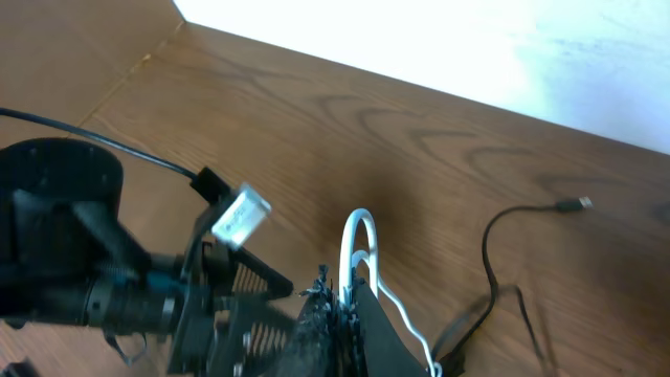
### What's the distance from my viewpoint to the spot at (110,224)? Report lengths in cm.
20.4

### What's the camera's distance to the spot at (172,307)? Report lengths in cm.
23.1

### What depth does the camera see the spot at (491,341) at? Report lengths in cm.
40.7

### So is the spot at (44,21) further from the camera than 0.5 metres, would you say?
yes

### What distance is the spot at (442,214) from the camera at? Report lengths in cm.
49.3

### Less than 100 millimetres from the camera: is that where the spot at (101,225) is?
no

